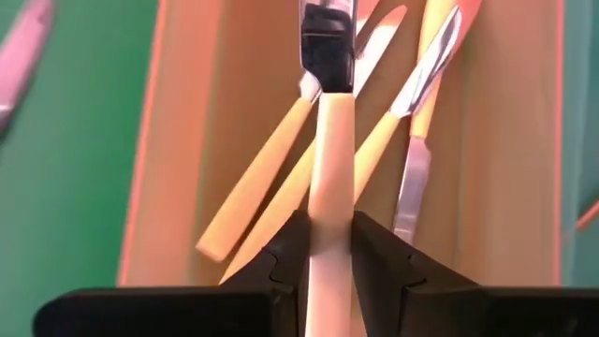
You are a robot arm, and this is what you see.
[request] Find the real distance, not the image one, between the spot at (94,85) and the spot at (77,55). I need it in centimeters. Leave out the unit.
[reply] 2.5
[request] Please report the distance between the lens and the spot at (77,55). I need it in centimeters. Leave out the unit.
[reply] 20.3
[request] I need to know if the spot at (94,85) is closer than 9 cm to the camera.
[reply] No
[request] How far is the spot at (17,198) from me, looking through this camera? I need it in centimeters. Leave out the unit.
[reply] 19.3
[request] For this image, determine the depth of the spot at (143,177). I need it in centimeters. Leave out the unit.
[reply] 19.5
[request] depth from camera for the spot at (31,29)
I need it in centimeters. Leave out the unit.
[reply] 20.4
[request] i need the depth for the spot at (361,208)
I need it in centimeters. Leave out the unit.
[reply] 19.4
